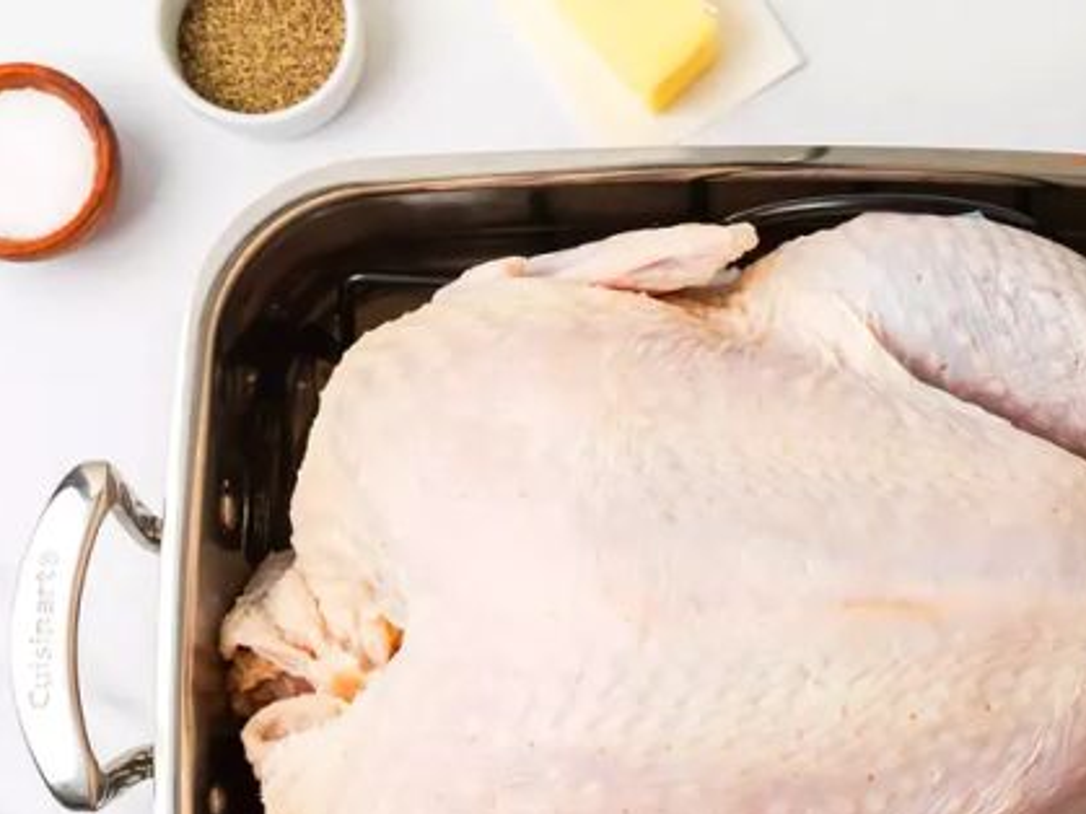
**Question:** Give the depth of the roasting pan handle at pixel column 63, row 636 relative to the camera. A rough figure will do. Reply in plain English.
**Answer:** The camera is 30 inches from the roasting pan handle at pixel column 63, row 636.

**Question:** I want to know how far the raw turkey is from the camera. A rough figure will do. Reply in plain English.
**Answer:** Roughly 28 inches from the viewpoint.

**Question:** Where along the depth axis is the surface at column 172, row 771, counting from the camera? A rough figure will do. Reply in plain English.
**Answer:** About 30 inches from the camera.

**Question:** What's the depth to the surface at column 732, row 561? A rough figure will do. Reply in plain English.
**Answer:** The depth is 28 inches.

**Question:** The surface at column 1025, row 257: less than 20 inches from camera? Return a boolean.
**Answer:** false

**Question:** Camera-to-surface at column 1014, row 511 range? A rough figure will do. Reply in plain English.
**Answer:** Roughly 29 inches from the viewpoint.

